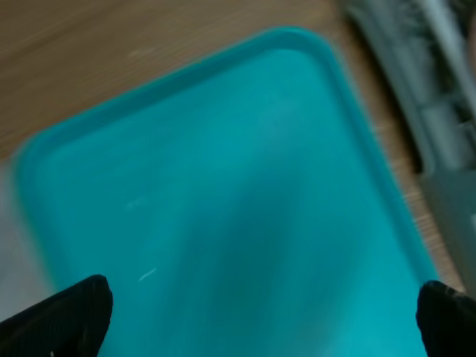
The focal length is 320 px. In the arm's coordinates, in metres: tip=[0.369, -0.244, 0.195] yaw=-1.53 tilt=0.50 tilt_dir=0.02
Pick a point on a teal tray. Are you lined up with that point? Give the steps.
Teal tray: at (208, 191)
Spot straight below the gripper: (262, 227)
Gap right in the picture ≈ -0.048 m
Gap up in the picture ≈ 0.032 m
Picture right, in the arm's axes = (cos(yaw), sin(yaw)) = (cos(-1.53), sin(-1.53)) = (0.041, -0.999)
Picture up, in the arm's axes = (-sin(yaw), cos(yaw)) = (0.999, 0.041)
Move = gap right · picture right + gap up · picture up = -0.048 · (0.041, -0.999) + 0.032 · (0.999, 0.041) = (0.030, 0.049) m
Goal = tip + move = (0.369, -0.244) + (0.030, 0.049) = (0.399, -0.195) m
Length of the move = √(0.030² + 0.049²) = 0.057 m
Lined up (within 0.02 m)? 0.057 ≥ 0.02, so no
